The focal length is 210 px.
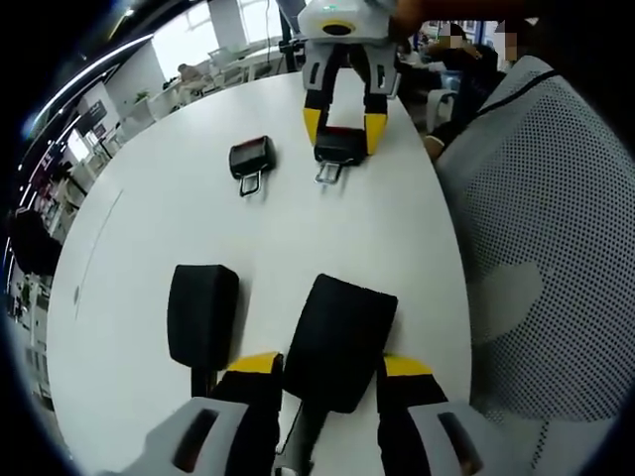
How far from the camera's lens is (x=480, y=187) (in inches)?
5.93

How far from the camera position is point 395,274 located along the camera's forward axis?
0.502 feet

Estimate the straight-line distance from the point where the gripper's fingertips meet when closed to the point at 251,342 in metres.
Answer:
0.063

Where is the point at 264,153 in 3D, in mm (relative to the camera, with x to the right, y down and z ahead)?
(-67, -105, 200)

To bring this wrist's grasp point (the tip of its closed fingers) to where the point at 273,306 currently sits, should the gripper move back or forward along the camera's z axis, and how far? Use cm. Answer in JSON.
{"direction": "forward", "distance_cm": 3.3}

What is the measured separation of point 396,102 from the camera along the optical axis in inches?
11.13

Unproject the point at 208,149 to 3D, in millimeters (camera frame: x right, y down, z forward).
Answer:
(-180, -156, 256)

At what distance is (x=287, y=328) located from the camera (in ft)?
0.462

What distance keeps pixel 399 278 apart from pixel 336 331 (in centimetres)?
6.8

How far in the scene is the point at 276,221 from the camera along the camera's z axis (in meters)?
0.182

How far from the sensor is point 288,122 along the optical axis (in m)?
0.263

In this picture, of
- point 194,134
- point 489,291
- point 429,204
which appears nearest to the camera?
point 489,291

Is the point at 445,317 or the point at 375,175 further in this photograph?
the point at 375,175

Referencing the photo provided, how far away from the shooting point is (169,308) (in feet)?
0.396

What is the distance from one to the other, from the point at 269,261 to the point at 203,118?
1.327 feet

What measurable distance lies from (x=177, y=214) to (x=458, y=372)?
31.8cm

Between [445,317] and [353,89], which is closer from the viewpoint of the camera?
[445,317]

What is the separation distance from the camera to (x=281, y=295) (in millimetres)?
152

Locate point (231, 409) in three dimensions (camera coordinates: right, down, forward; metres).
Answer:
(-0.034, 0.056, 0.053)

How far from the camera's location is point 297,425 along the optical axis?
97mm

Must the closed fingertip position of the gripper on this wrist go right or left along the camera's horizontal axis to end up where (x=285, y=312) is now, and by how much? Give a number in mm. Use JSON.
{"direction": "left", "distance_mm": 34}

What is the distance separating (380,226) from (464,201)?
0.313 ft

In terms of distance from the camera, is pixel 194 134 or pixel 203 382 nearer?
pixel 203 382

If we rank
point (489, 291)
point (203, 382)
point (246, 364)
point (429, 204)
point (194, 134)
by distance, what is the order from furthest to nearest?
1. point (194, 134)
2. point (429, 204)
3. point (489, 291)
4. point (203, 382)
5. point (246, 364)

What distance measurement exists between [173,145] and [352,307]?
0.439 m

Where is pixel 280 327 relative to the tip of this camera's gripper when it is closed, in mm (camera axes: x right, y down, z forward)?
(-37, -4, 26)

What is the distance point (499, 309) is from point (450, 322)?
0.163ft
